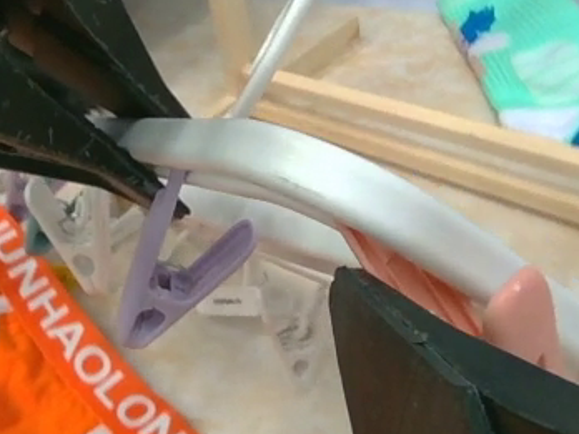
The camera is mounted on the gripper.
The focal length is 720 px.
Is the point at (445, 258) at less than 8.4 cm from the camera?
No.

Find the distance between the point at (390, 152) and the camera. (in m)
0.48 m.

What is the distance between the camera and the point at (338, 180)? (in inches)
6 in.

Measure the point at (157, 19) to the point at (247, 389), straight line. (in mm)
495 mm.

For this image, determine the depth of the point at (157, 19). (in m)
0.74 m.

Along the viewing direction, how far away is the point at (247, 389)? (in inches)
14 in.

